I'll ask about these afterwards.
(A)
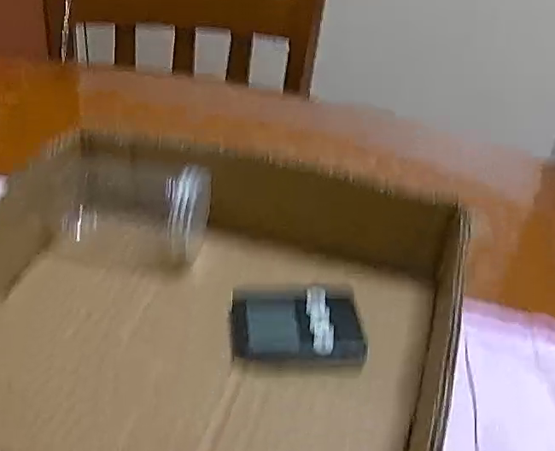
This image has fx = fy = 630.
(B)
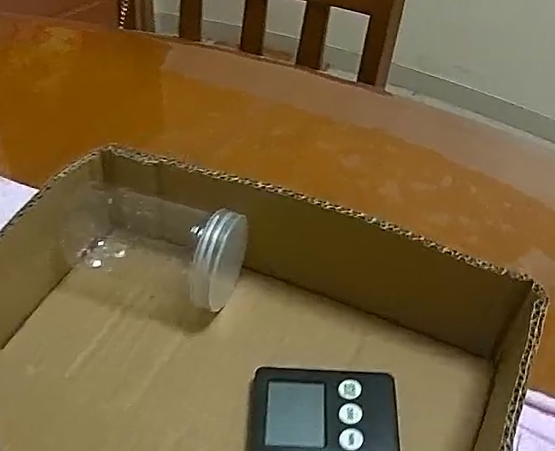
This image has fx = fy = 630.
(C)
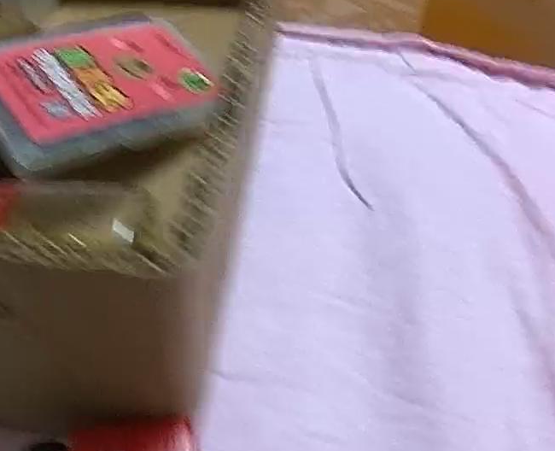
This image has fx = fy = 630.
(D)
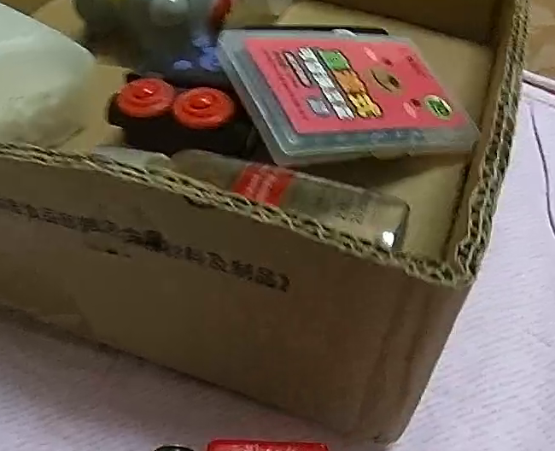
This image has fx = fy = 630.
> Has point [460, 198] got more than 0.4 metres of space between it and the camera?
no
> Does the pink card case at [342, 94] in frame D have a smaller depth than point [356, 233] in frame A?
yes
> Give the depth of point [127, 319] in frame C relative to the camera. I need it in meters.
0.115 metres
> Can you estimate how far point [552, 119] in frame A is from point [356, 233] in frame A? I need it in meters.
1.884 metres
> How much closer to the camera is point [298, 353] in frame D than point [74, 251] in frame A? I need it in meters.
0.237 metres
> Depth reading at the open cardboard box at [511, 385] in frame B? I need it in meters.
0.254 metres
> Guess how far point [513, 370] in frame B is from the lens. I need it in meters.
0.262 metres
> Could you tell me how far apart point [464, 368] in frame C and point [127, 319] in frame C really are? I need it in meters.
0.116 metres
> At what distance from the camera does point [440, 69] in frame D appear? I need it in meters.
0.299 metres
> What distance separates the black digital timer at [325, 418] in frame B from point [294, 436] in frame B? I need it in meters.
0.017 metres
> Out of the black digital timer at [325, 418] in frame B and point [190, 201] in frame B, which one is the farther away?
point [190, 201] in frame B
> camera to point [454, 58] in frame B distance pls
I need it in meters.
2.014 metres
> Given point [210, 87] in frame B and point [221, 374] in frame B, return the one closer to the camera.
point [221, 374] in frame B
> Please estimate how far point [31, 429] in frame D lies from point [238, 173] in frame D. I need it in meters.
0.097 metres
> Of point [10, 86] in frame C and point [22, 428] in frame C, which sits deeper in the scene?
point [10, 86] in frame C
